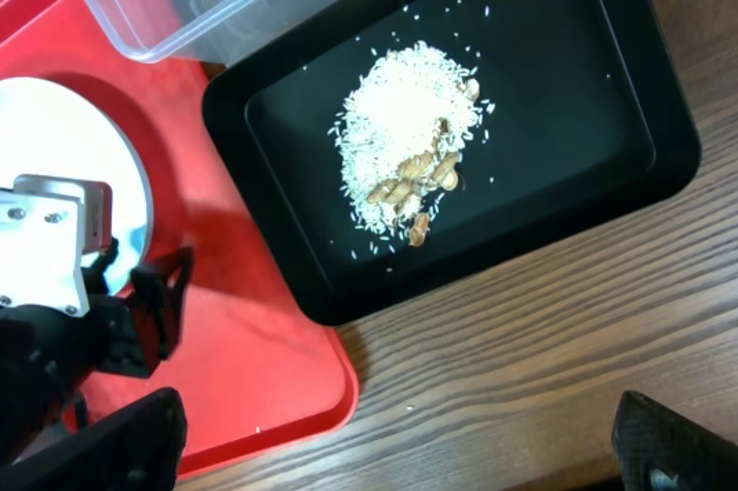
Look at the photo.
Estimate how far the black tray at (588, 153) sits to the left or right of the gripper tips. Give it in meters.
0.123 meters right
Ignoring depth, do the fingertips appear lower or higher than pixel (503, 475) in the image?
higher
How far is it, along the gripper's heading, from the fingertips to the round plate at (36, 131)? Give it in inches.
11.5 inches
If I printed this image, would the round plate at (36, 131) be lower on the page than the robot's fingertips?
no
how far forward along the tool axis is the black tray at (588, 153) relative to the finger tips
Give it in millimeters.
220 millimeters
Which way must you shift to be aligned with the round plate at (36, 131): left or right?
left
